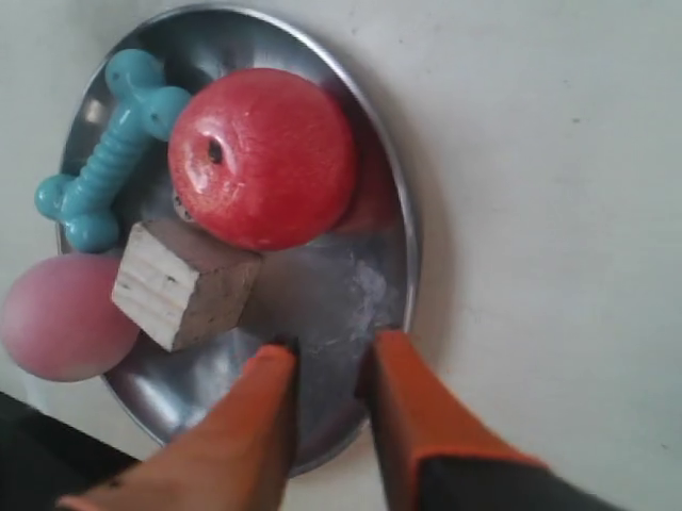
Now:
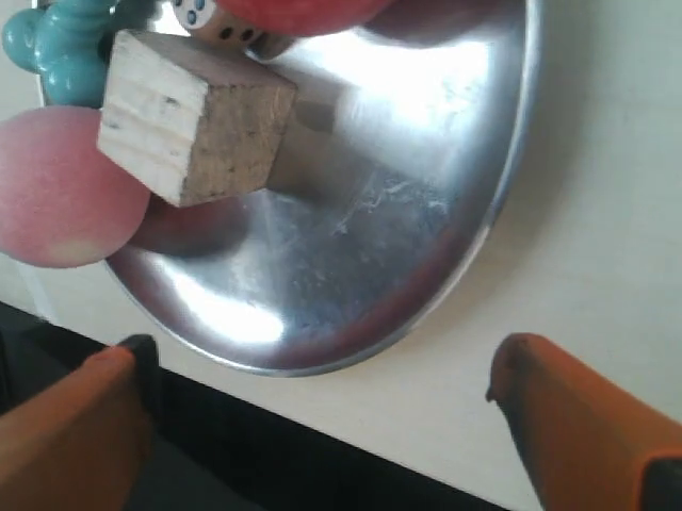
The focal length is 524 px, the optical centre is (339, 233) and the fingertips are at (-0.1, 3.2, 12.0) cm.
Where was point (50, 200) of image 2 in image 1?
[68, 333]
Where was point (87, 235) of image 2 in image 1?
[92, 359]
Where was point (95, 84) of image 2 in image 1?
[105, 235]
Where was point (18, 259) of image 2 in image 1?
[36, 375]
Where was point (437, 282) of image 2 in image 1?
[360, 413]
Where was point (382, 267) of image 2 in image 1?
[321, 398]
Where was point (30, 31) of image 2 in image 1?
[58, 194]
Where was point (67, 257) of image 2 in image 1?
[75, 374]
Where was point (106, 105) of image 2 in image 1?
[120, 271]
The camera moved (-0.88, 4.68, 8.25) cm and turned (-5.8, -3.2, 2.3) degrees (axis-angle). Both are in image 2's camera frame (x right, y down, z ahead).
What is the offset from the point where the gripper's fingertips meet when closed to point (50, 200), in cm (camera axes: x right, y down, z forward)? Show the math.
Match in image 1: (68, 333)
Lens distortion: small
With the camera's turn undone = (68, 333) rotated by (5.8, 3.2, -2.3) degrees = (111, 287)
Parallax in y = 287 - 200 = 87 px
Pixels from centre = 287 - 233 = 54 px
Depth = (focal length * move down - pixels from centre * move ahead) / parallax = (524 * 4.68 - 54 * 8.25) / 87 = (2452.32 - 445.5) / 87 = 2006.82 / 87 = 23.1 cm
Right of the camera ~ -12.6 cm
Down from the camera ~ -1.4 cm
Offset = (right, down, depth) - fingertips = (-12.6, -1.4, 23.1) - (-0.1, 3.2, 12.0) = (-12.5, -4.6, 11.1) cm
Would closing now pinch that exact spot? no
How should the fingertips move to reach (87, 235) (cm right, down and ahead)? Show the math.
Match in image 1: (92, 359)
Lens distortion: small
With the camera's turn undone = (92, 359) rotated by (5.8, 3.2, -2.3) degrees = (135, 310)
Parallax in y = 310 - 235 = 75 px
Pixels from centre = 310 - 233 = 77 px
Depth = (focal length * move down - pixels from centre * move ahead) / parallax = (524 * 4.68 - 77 * 8.25) / 75 = (2452.32 - 635.25) / 75 = 1817.07 / 75 = 24.2 cm
Right of the camera = (x - centre x) * depth / focal length = (87 - 339) * 24.2 / 524 = -11.6 cm
Down from the camera = (y - centre y) * depth / focal length = (235 - 233) * 24.2 / 524 = 0.1 cm
Offset = (right, down, depth) - fingertips = (-11.6, 0.1, 24.2) - (-0.1, 3.2, 12.0) = (-11.5, -3.1, 12.2) cm
Would closing now pinch that exact spot? no
